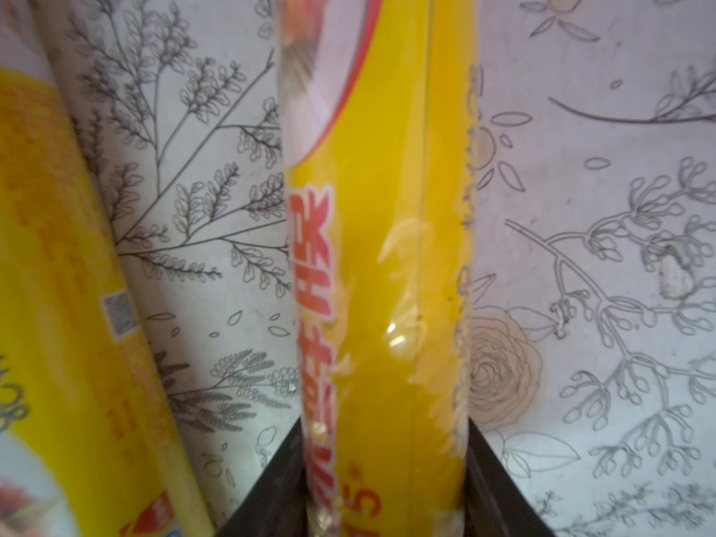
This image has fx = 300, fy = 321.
The point at 117,311 is at a depth of 8.9cm.
The distance of the point at 100,169 from the point at 525,37 is about 12.7cm.
The distance from the point at 563,380 to the point at 117,311 is 13.6cm.
As the crow flies, the point at 220,344 to the point at 488,224 is 9.2cm.
